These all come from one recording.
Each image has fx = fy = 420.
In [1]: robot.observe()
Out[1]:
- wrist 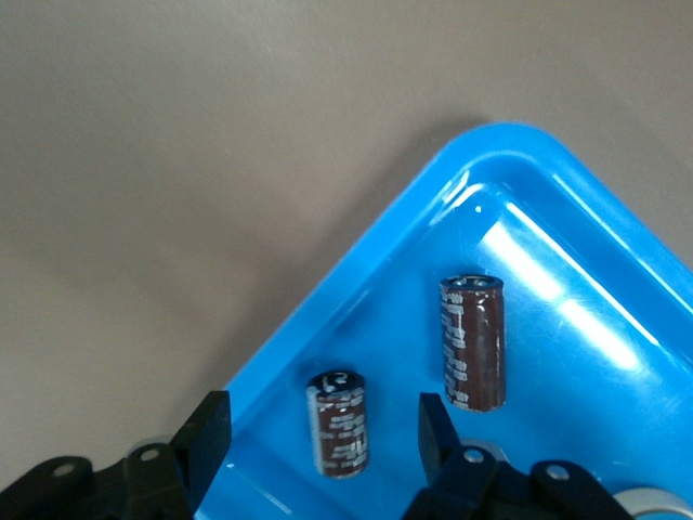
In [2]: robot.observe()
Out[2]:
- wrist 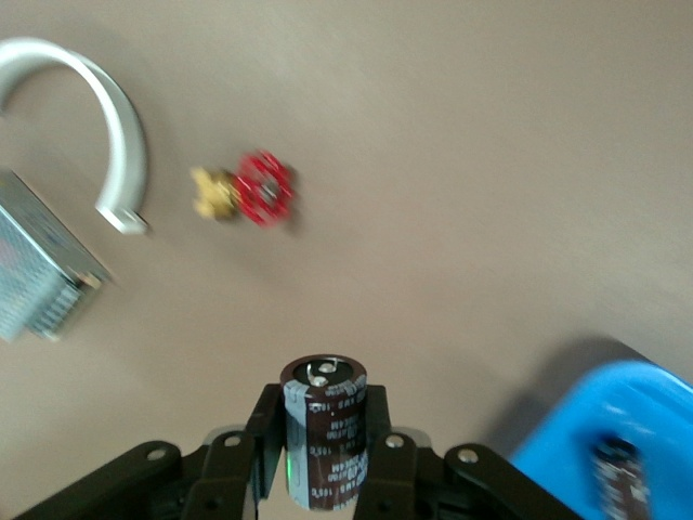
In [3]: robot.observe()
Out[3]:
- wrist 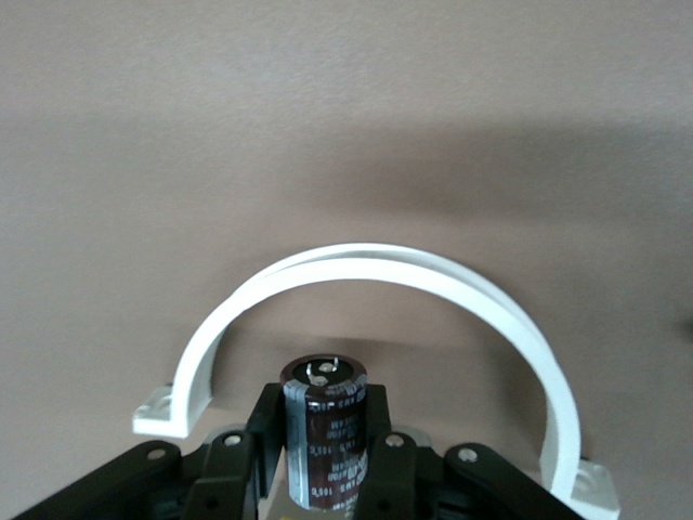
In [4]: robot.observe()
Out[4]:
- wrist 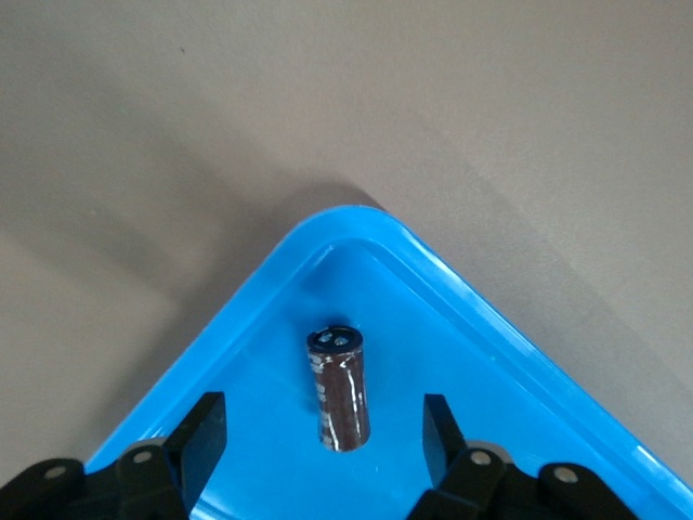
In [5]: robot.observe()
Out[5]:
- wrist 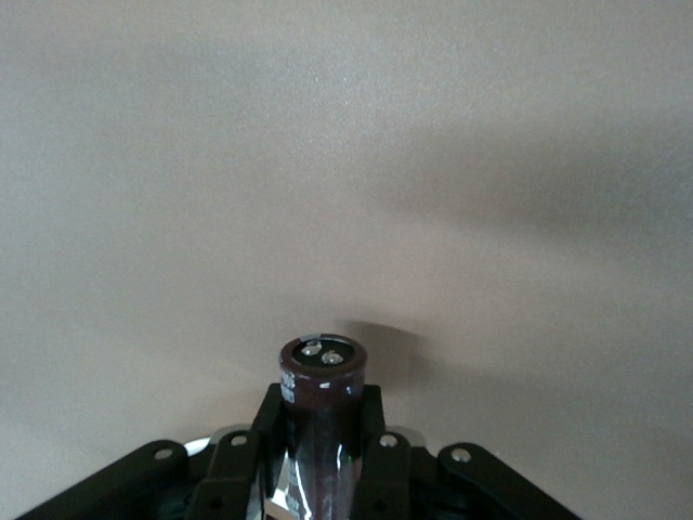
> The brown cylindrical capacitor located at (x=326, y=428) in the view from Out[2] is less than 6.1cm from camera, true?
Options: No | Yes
No
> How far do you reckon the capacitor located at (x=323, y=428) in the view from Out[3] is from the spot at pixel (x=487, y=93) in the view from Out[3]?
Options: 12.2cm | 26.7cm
12.2cm
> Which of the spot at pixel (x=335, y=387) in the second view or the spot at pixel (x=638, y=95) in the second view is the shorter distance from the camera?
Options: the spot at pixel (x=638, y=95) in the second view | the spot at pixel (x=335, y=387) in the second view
the spot at pixel (x=335, y=387) in the second view
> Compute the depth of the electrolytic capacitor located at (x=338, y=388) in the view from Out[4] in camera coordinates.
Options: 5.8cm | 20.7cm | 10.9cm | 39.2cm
20.7cm
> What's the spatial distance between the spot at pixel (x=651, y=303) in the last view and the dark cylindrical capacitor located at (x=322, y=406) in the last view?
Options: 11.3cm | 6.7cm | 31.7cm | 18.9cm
11.3cm
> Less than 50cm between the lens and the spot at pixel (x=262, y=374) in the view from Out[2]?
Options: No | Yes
Yes
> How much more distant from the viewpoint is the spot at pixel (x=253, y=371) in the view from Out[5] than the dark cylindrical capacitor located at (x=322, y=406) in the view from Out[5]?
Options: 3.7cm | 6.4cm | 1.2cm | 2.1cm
6.4cm
